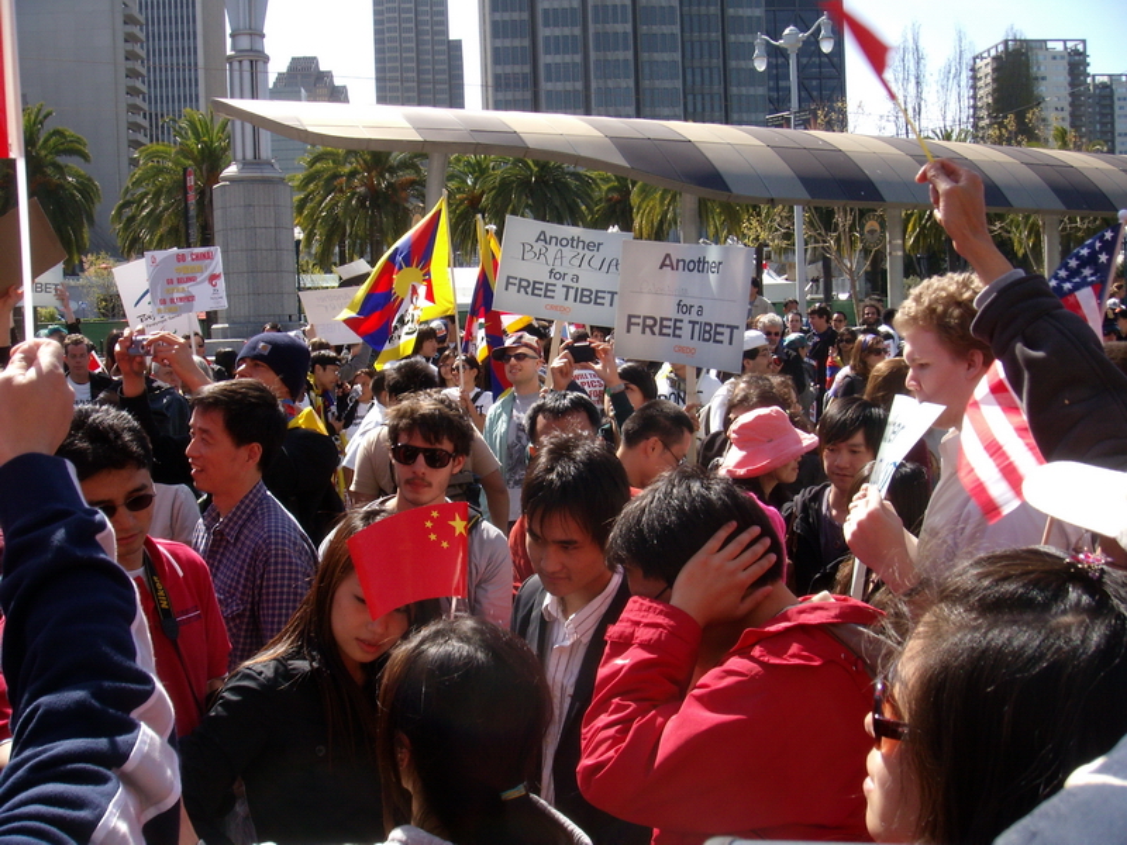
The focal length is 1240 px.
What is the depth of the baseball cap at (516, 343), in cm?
590.0
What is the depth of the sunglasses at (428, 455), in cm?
283.0
